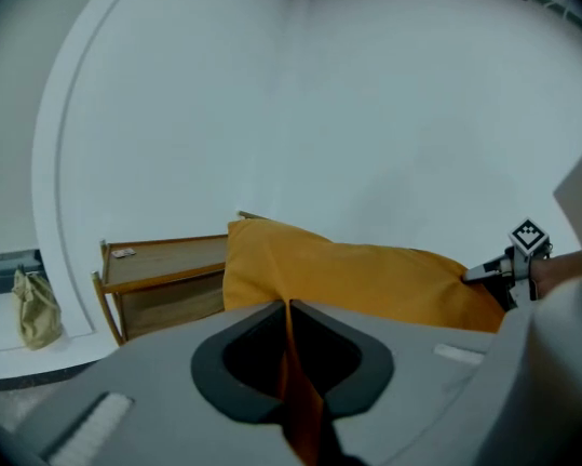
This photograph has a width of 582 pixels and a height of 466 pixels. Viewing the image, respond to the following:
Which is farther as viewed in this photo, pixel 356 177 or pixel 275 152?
pixel 275 152

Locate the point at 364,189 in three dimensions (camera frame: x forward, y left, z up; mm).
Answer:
(679, -330, 192)

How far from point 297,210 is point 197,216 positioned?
51.4 centimetres

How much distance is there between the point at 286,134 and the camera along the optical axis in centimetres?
84.4

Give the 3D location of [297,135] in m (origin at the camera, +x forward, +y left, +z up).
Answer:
(0.810, -0.035, 0.535)

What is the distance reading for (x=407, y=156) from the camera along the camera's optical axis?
55.6 cm

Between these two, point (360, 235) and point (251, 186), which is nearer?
point (360, 235)

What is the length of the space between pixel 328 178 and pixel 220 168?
21.17 inches

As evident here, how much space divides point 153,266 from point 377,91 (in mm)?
1143

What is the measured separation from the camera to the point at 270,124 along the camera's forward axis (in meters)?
0.84

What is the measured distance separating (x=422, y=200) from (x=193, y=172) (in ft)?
3.24

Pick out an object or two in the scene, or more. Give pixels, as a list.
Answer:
- pillow (356, 274)

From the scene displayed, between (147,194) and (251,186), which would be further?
(251,186)

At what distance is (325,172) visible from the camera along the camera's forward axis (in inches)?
30.07

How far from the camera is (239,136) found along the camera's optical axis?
749 mm

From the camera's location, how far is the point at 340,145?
2.297 feet

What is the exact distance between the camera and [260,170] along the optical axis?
911 millimetres

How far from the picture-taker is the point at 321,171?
0.78 metres
